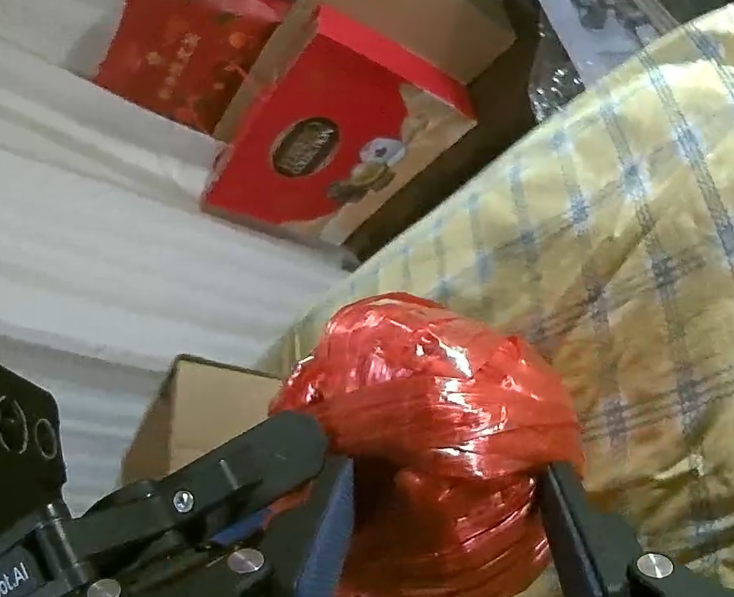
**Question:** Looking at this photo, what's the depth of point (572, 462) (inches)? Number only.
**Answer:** 4.6

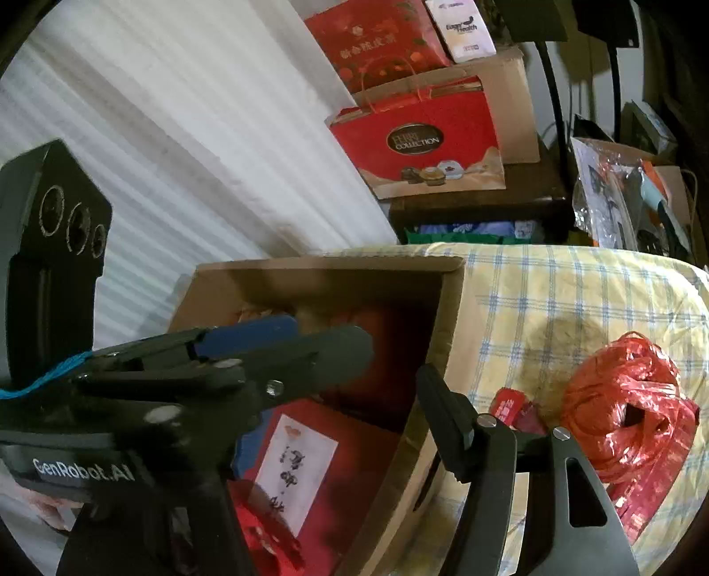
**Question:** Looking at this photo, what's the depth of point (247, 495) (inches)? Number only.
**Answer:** 5.7

